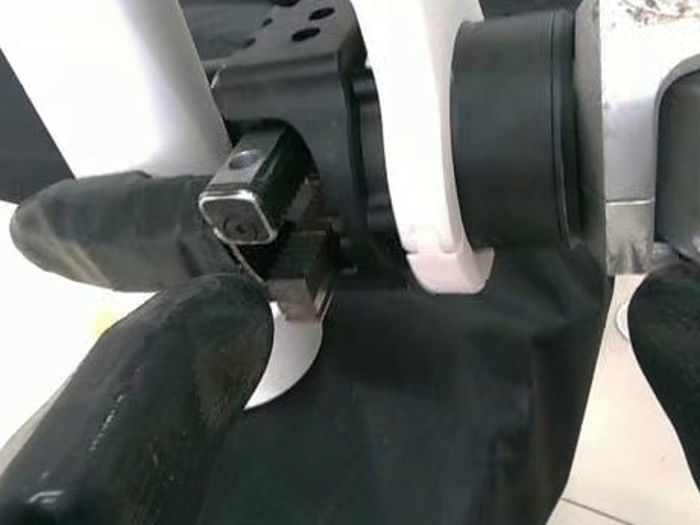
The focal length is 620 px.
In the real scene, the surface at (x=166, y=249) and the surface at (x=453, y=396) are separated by 4 inches, point to point.
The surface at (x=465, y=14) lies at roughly 4 inches from the camera.
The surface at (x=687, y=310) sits 3 inches from the camera.
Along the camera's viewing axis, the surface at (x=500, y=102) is 4 inches out.
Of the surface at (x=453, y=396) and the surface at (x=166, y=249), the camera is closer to the surface at (x=166, y=249).
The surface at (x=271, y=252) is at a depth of 4 inches.
